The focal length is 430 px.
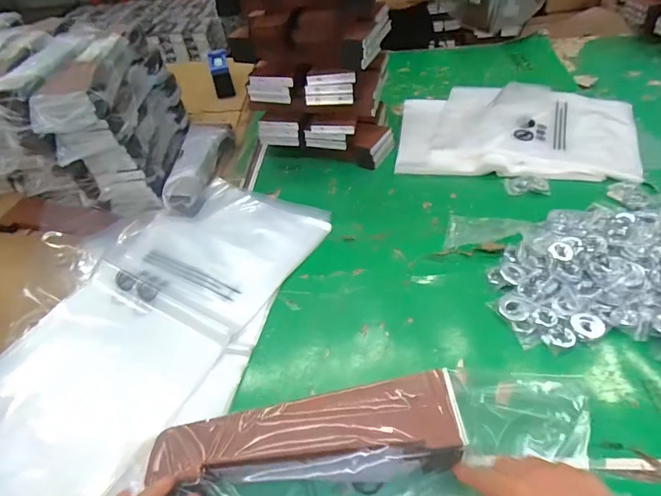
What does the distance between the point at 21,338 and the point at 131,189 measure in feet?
0.85

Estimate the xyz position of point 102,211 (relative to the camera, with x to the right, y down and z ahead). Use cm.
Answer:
(-39.2, -6.4, 73.8)

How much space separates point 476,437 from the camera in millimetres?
417

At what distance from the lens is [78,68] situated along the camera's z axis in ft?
2.03

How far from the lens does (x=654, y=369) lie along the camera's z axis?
47.4cm

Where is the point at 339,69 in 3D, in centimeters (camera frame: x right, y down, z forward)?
(1.4, -28.1, 67.5)

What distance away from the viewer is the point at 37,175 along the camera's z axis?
70.6 cm

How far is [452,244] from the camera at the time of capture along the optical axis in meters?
0.62

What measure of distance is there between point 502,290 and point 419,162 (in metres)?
0.31

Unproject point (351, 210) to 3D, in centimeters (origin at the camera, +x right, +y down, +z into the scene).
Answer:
(3.4, -6.2, 70.9)

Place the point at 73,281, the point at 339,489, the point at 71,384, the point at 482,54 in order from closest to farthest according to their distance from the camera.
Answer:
the point at 339,489 < the point at 71,384 < the point at 73,281 < the point at 482,54

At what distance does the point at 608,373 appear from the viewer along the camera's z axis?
470mm

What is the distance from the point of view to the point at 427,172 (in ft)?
2.48

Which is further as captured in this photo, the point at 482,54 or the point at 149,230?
the point at 482,54

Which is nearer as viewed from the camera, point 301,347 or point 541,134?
point 301,347

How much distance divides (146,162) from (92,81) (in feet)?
0.45

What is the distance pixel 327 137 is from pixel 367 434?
19.77 inches

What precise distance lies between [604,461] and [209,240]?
0.57 meters

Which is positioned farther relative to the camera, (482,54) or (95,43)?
(482,54)

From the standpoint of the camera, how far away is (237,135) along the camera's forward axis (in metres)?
0.90

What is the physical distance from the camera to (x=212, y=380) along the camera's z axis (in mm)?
513

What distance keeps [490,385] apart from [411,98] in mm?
659

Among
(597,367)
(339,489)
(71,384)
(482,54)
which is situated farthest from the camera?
(482,54)
